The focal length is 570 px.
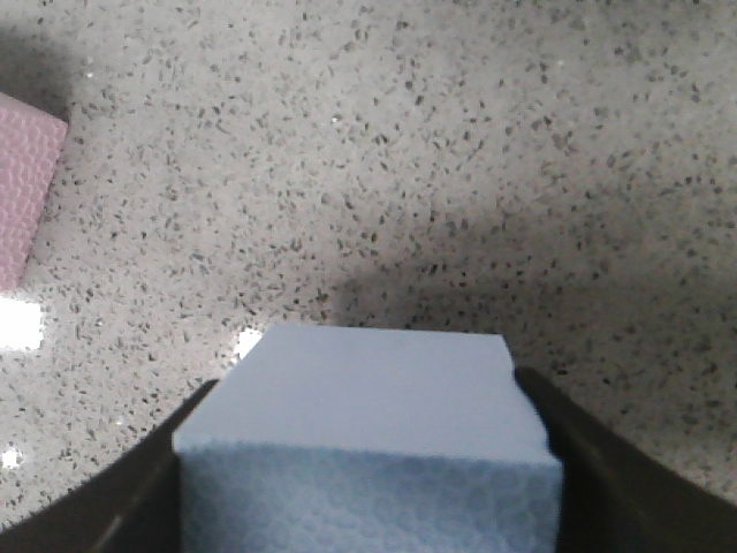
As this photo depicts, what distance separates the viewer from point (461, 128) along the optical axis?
0.522 ft

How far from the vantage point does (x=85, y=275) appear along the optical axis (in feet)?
0.615

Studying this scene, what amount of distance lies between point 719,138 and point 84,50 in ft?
0.611

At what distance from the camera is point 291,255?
172 mm

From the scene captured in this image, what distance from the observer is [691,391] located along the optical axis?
152 mm

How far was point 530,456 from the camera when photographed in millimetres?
86

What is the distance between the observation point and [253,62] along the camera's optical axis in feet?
0.559

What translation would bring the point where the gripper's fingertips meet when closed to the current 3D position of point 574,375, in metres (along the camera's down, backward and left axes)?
(-0.001, -0.041, -0.055)

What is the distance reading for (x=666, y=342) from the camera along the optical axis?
0.152 metres

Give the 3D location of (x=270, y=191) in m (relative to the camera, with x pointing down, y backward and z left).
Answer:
(-0.022, -0.172, 0.029)

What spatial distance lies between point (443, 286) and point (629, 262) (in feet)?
0.163

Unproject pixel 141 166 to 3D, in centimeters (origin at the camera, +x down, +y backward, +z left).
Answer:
(-3.1, -18.0, 7.1)

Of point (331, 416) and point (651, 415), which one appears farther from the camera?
point (651, 415)

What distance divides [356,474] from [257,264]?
97mm

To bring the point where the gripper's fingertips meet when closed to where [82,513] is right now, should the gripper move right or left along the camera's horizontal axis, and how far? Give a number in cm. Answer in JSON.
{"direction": "left", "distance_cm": 3.8}

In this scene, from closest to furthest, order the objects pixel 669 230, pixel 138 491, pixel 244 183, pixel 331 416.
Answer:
pixel 138 491 < pixel 331 416 < pixel 669 230 < pixel 244 183

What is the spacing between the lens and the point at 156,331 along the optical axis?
0.603 ft

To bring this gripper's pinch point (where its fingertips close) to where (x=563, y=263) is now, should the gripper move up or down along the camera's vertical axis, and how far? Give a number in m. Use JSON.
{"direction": "up", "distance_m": 0.032}

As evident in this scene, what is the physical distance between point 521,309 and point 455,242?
26 millimetres

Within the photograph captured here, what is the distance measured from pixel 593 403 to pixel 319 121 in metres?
0.111

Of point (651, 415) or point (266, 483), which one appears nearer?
point (266, 483)

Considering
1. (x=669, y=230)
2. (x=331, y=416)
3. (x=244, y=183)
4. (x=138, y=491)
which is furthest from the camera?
(x=244, y=183)

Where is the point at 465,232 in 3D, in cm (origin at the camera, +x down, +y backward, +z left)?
(-0.9, -16.1, -2.9)

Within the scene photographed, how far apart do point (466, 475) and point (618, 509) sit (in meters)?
0.023

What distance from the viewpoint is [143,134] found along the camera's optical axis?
7.06 inches

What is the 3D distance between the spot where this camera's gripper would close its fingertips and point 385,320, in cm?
5.3

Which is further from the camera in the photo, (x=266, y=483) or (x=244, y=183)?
(x=244, y=183)
